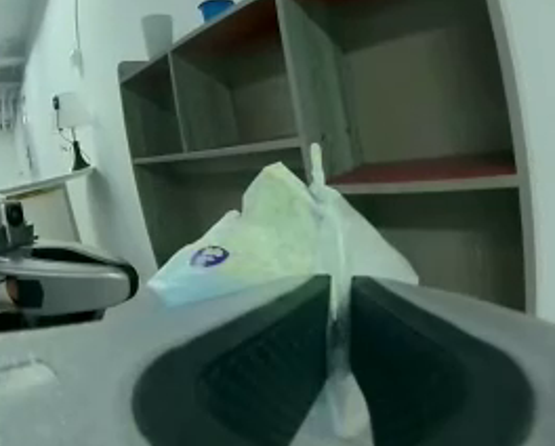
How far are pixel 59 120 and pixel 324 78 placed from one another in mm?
1425

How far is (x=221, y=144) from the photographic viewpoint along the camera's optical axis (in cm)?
66.2

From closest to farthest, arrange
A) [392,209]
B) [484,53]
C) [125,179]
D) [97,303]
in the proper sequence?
[97,303]
[484,53]
[392,209]
[125,179]

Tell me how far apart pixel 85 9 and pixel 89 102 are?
47.0 cm

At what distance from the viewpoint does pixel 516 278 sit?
14.91 inches

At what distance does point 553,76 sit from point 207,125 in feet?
1.986

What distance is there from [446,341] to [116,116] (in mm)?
1393

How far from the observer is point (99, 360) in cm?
6.2

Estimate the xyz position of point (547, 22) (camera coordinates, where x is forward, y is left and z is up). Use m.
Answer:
(0.231, -0.312, 0.214)

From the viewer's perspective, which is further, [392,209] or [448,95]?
[392,209]

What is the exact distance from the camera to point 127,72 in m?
0.759

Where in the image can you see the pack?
[268,234]

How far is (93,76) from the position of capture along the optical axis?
4.402 feet

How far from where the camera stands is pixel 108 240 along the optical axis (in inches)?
70.49

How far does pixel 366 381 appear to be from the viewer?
114mm

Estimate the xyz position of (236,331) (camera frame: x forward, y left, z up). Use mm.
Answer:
(82, 10, -27)

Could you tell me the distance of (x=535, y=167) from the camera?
311 mm

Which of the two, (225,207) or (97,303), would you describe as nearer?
(97,303)
